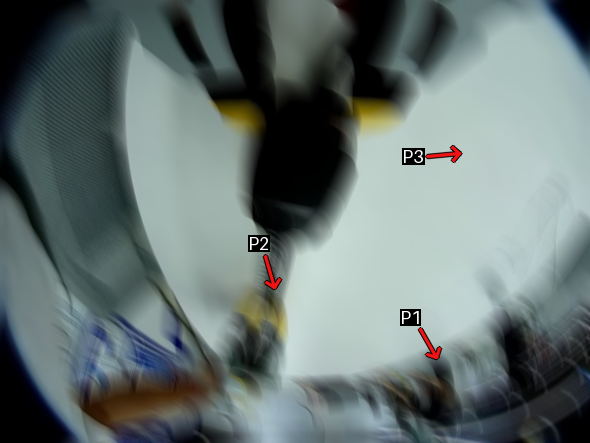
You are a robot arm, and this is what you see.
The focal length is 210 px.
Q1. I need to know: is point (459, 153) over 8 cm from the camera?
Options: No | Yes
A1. Yes

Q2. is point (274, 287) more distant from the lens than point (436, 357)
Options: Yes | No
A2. No

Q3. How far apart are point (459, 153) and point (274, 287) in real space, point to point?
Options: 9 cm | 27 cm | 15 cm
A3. 27 cm

